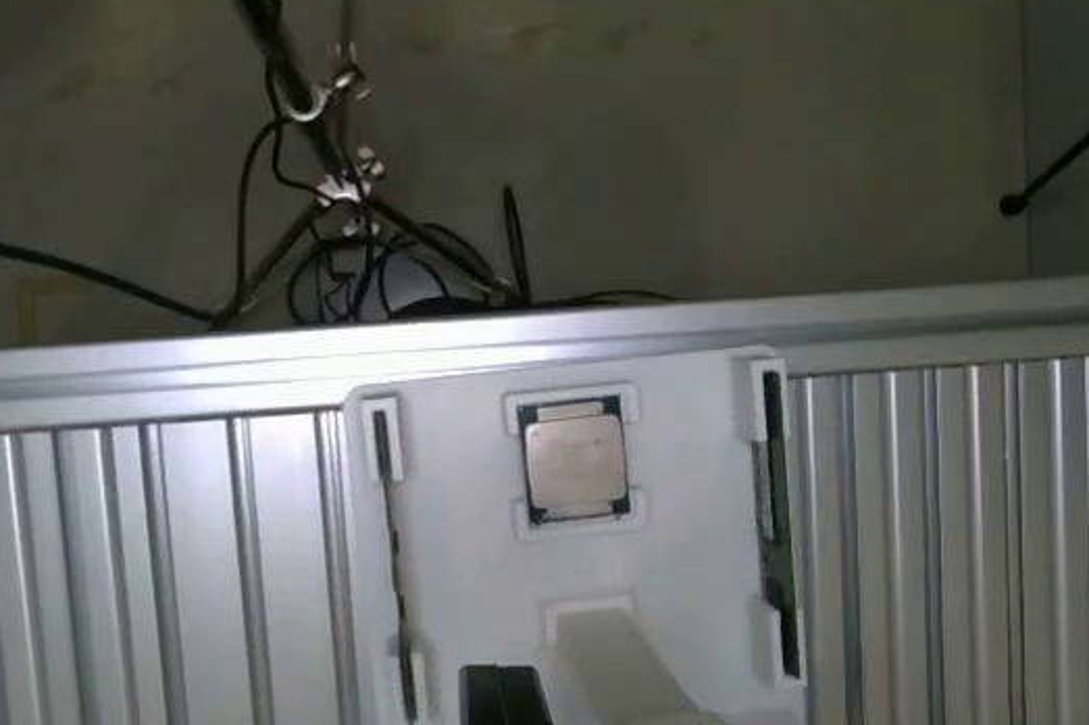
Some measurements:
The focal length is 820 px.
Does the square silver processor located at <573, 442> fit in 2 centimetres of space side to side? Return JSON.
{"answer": false}
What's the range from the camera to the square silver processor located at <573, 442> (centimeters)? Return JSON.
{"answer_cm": 35.0}
